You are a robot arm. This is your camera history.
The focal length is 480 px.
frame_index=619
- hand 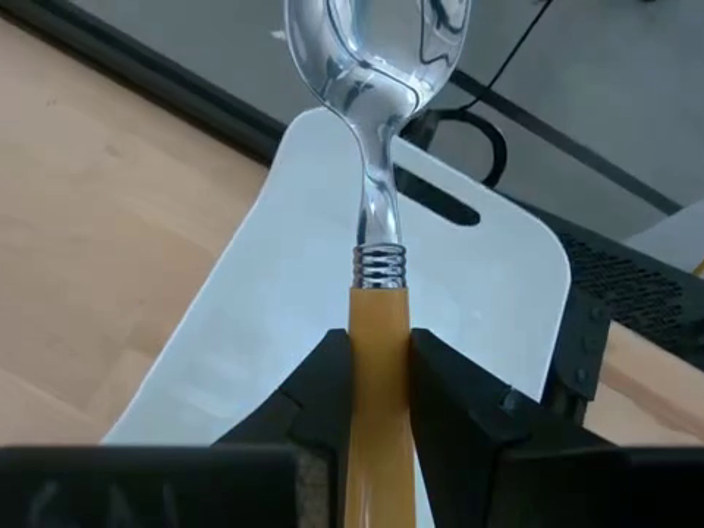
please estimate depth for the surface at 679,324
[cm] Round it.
72cm
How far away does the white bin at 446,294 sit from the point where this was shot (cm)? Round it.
23cm
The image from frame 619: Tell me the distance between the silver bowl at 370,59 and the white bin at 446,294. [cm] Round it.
15cm
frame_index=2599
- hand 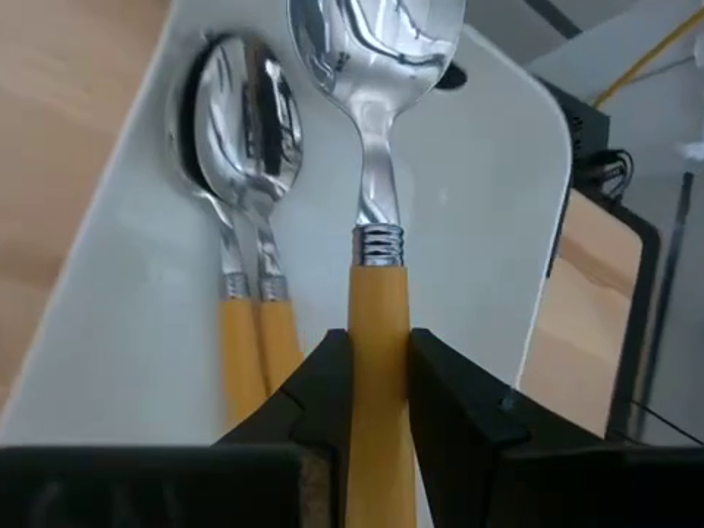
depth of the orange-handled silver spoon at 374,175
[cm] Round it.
11cm
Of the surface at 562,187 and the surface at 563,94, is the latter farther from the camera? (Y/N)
Y
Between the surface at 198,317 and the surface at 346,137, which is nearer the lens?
the surface at 198,317
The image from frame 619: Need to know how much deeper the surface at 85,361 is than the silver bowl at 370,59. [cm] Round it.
11cm
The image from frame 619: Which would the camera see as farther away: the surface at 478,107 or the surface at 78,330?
the surface at 478,107
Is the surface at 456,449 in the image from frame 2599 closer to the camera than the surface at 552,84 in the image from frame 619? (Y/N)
Y
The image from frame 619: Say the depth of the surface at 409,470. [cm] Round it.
10cm
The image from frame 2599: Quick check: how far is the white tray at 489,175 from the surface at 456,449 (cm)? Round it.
14cm
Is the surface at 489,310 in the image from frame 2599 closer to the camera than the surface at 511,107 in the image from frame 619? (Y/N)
Y
